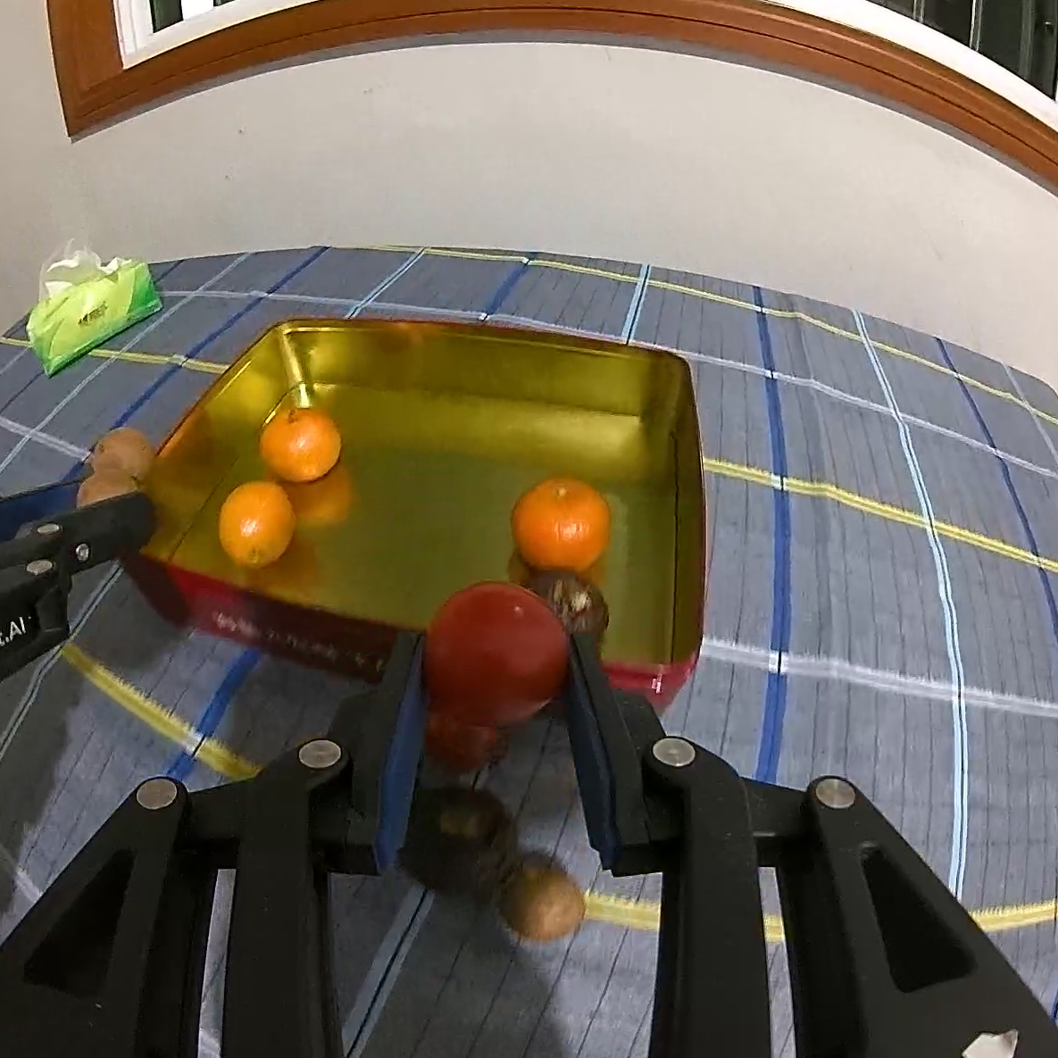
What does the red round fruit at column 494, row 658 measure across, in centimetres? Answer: Roughly 2.9 centimetres
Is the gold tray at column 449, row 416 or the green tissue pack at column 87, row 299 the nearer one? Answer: The gold tray
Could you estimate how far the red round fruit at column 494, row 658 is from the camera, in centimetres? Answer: Roughly 10.5 centimetres
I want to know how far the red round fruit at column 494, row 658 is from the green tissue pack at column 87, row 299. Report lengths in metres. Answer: Roughly 0.517 metres
